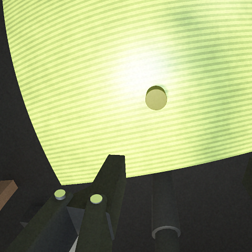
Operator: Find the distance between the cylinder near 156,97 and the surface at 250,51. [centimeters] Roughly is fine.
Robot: 22 centimeters
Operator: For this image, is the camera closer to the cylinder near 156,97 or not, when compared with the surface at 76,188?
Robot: yes
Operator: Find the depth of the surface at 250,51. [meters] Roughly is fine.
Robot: 0.28 meters
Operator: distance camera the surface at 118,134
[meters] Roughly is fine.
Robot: 0.39 meters
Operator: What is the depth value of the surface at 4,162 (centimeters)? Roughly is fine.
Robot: 135 centimeters
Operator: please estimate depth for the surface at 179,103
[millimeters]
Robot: 349 millimeters
